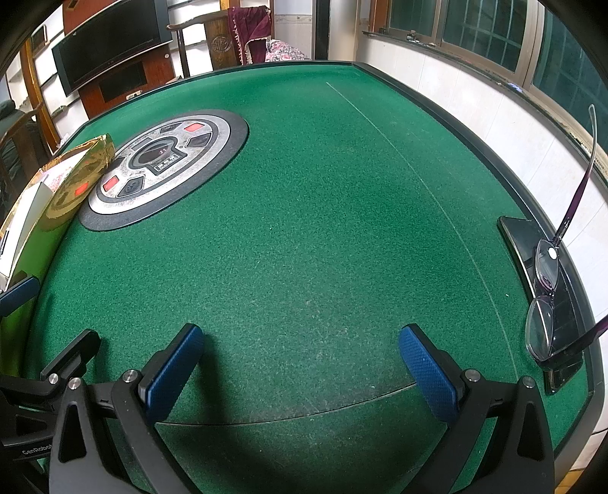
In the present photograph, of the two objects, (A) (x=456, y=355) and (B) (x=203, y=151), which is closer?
(A) (x=456, y=355)

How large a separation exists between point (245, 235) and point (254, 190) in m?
0.048

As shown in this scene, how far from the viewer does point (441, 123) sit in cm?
29.2

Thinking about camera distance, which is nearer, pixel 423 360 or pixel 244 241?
pixel 423 360

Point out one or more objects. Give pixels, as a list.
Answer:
- dark phone (532, 243)

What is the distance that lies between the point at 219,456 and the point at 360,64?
0.777 m

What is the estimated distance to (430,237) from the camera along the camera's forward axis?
0.164m

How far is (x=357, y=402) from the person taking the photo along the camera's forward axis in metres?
0.107

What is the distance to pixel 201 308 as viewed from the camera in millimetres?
134

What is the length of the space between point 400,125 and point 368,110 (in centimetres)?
5.3

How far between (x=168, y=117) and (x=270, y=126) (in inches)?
7.91

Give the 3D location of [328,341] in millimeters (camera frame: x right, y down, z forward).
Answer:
(15, 44, 125)

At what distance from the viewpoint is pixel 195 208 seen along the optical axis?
17.6 centimetres

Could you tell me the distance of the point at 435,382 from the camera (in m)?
0.074

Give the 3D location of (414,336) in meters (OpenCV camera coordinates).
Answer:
(0.056, 0.037, 0.101)

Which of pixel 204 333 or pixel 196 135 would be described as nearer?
pixel 204 333

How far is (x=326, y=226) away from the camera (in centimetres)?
16.7

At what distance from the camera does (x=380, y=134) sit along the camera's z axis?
0.805 feet
